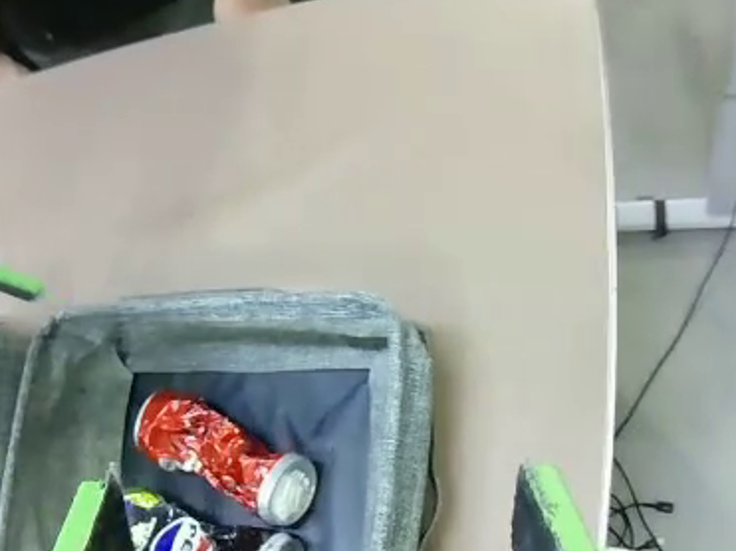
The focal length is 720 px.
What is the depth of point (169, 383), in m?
0.542
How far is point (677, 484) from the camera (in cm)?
117.3
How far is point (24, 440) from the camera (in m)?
0.496
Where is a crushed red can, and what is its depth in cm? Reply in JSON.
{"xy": [183, 435], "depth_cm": 47.9}
